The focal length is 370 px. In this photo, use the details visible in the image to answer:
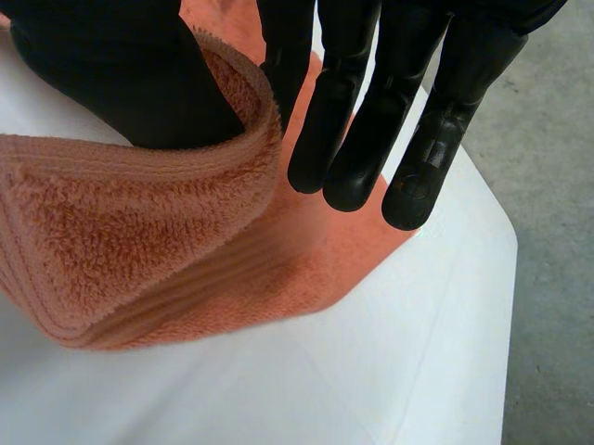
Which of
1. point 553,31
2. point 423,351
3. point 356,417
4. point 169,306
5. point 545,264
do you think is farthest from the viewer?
point 545,264

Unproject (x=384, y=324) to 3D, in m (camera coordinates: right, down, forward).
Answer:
(0.071, 0.082, 0.286)

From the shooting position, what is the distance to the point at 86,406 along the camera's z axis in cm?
14.3

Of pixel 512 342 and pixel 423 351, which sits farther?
pixel 512 342

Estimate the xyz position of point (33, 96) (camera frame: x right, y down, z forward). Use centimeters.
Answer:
(-12.7, -6.0, 17.7)

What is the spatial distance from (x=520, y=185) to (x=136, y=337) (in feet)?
2.147

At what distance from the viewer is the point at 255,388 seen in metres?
0.192

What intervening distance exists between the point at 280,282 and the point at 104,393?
0.362 feet

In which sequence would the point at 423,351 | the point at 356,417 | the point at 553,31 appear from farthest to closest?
the point at 553,31
the point at 423,351
the point at 356,417

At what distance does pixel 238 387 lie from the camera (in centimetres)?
18.7

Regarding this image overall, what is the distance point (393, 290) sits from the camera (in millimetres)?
310

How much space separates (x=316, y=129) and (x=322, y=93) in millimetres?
13

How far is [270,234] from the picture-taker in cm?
23.3

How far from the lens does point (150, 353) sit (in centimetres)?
16.6

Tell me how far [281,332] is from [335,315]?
0.166 ft

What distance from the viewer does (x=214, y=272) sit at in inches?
7.91

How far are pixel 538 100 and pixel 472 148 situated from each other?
11.7cm

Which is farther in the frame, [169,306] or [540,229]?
[540,229]

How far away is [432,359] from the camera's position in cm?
31.4

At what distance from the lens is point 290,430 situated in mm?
197

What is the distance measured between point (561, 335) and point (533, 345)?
60 millimetres

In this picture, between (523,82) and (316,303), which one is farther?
(523,82)

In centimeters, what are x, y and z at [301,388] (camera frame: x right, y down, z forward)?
(0.4, 9.8, 21.1)
